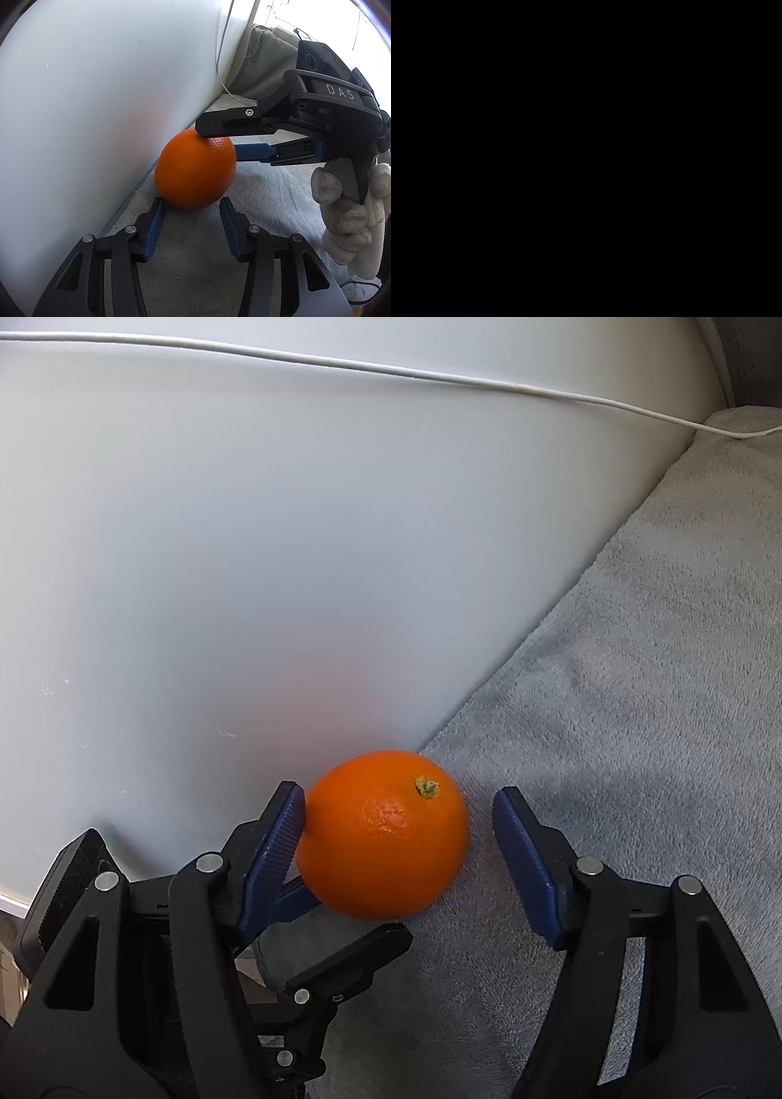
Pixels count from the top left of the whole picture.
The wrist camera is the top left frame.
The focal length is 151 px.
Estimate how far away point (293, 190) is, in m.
0.168
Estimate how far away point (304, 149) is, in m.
0.098
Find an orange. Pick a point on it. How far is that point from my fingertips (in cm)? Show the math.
Where the fingertips would meet: pixel (192, 201), depth ≈ 13.1 cm
Orange: pixel (195, 171), depth ≈ 9.1 cm
Forward = object depth - fingertip depth = 9.1 - 13.1 = -4.0 cm
Right of the fingertips ≈ 0.2 cm
Down from the fingertips ≈ -3.0 cm
Total distance = sqrt(forward^2 + right^2 + down^2) = sqrt((-4.0)^2 + 0.2^2 + (-3.0)^2) = 5.0 cm
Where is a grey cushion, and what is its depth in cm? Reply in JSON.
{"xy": [268, 61], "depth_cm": 25.9}
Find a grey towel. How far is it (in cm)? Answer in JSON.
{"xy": [264, 195], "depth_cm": 15.3}
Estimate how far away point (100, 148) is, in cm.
7.2
